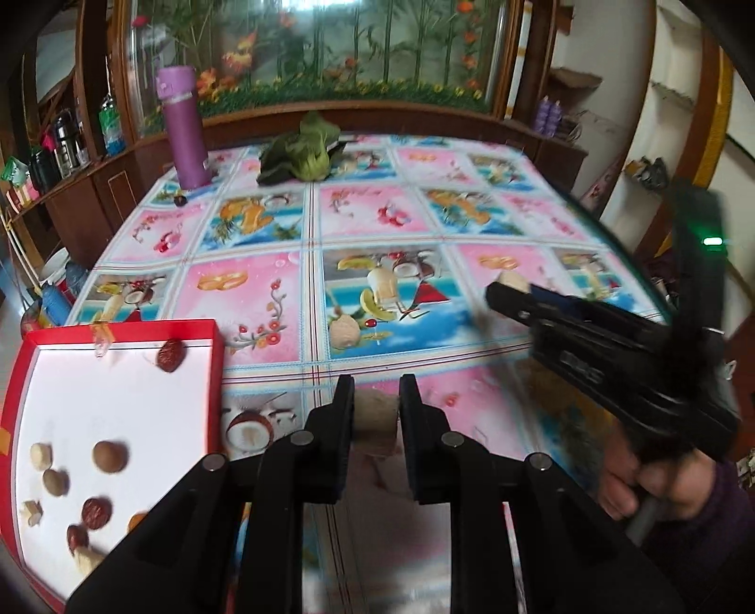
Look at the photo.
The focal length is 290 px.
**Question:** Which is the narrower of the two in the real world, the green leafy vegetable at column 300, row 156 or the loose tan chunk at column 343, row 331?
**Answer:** The loose tan chunk

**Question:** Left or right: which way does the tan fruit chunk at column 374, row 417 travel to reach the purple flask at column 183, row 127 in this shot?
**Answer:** Left

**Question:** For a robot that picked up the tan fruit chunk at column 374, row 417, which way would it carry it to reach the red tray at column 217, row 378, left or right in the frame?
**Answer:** Left

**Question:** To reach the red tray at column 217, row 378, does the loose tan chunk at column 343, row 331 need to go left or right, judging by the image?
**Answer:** Left

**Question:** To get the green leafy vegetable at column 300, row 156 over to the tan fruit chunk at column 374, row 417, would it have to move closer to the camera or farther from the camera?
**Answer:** Closer

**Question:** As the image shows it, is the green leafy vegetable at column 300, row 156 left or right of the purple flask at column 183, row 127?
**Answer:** Right

